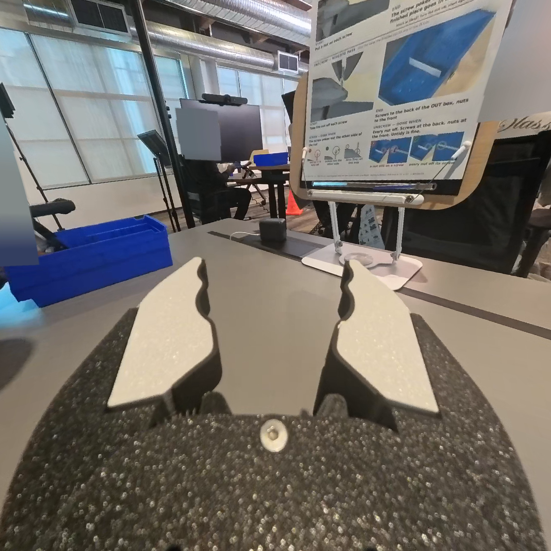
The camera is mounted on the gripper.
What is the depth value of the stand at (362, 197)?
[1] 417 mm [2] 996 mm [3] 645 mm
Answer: 1
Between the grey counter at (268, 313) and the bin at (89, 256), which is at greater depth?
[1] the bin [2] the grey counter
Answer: 1
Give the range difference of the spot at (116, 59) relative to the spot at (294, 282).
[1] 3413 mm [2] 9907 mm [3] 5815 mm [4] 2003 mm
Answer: 1
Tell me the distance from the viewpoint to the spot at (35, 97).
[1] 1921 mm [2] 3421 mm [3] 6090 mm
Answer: 2
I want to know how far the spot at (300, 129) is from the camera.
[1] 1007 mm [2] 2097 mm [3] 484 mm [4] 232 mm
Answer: 3
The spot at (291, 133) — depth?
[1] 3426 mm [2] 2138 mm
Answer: 2
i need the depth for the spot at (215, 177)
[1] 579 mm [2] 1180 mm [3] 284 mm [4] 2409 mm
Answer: 4
